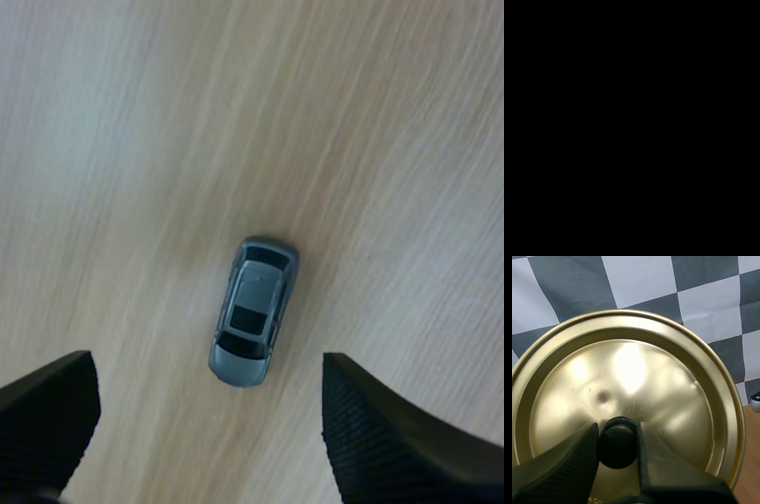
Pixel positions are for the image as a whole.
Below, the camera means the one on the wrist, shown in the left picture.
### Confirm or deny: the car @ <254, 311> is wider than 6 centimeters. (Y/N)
N.

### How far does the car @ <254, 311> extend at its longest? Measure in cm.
6.8

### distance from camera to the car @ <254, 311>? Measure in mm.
165

